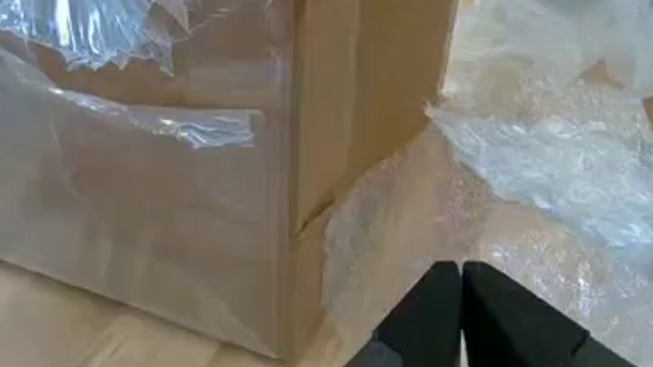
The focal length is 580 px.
(1) Tell me the distance between the camera and the spot at pixel (305, 54).
Solution: 16.2 centimetres
(2) which one is more distant the spot at pixel (504, 92) or the spot at pixel (223, 362)
Solution: the spot at pixel (504, 92)
(3) depth from camera for the spot at pixel (519, 319)
Solution: 7.6 centimetres
(4) Please report the distance between the lens and the spot at pixel (560, 102).
Solution: 38.3 centimetres
(5) Give me the depth of the spot at pixel (499, 194).
Solution: 30.6 centimetres
(6) Depth of the spot at pixel (456, 154) from the viewer?
Solution: 33.4 centimetres
(7) Please estimate how far the spot at pixel (499, 194) lies from the spot at pixel (305, 54).
Solution: 18.0 centimetres
